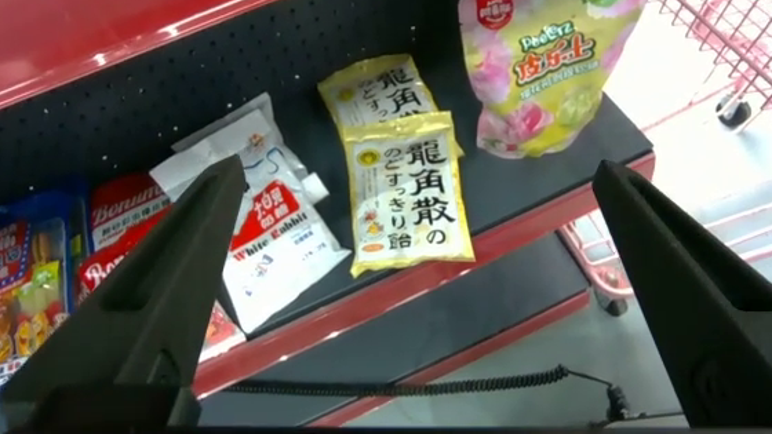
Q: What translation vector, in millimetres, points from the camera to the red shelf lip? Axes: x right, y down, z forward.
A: (-90, -53, 124)
